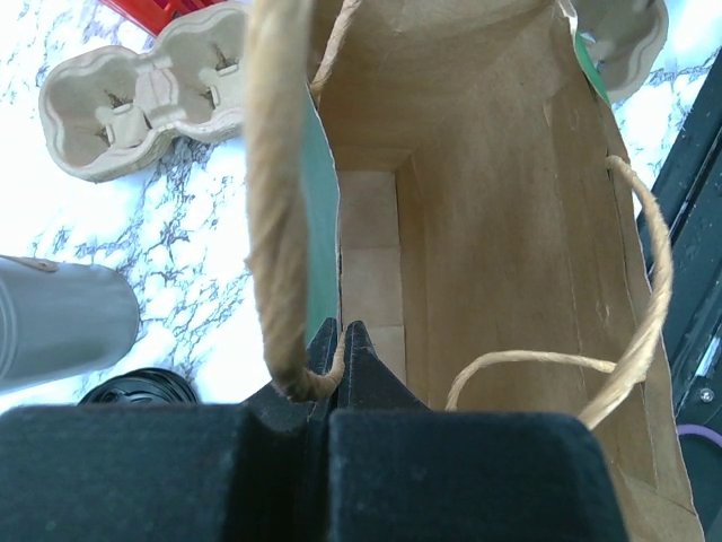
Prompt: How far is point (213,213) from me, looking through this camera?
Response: 423 mm

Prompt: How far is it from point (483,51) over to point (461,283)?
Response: 133 mm

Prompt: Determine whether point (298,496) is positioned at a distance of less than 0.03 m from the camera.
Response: no

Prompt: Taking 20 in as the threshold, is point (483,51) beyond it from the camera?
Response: no

